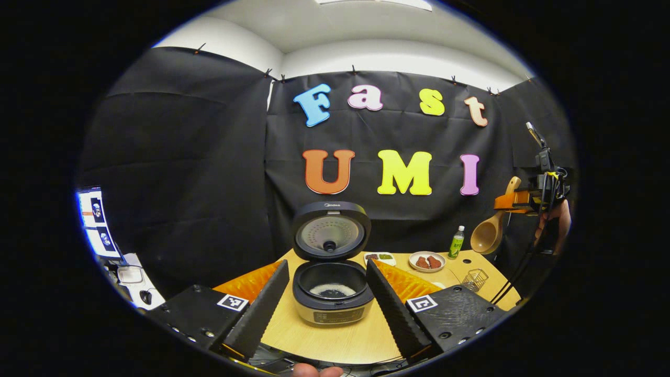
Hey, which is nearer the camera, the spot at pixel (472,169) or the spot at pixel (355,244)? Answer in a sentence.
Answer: From the camera's viewpoint, the closer of the spot at pixel (472,169) and the spot at pixel (355,244) is the spot at pixel (355,244).
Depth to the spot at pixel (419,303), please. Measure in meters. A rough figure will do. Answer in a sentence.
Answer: The spot at pixel (419,303) is at a depth of 0.06 meters.
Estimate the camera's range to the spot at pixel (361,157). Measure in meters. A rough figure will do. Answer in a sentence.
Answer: The picture puts the spot at pixel (361,157) at a depth of 0.93 meters.
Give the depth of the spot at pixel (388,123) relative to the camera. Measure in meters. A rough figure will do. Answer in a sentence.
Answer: The picture puts the spot at pixel (388,123) at a depth of 0.87 meters.
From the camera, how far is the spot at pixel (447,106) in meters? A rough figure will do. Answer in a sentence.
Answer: Seen from the camera, the spot at pixel (447,106) lies at a depth of 0.77 meters.
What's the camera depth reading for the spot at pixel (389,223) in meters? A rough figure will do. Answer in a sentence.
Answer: Judging by eye, the spot at pixel (389,223) is 0.90 meters from the camera.
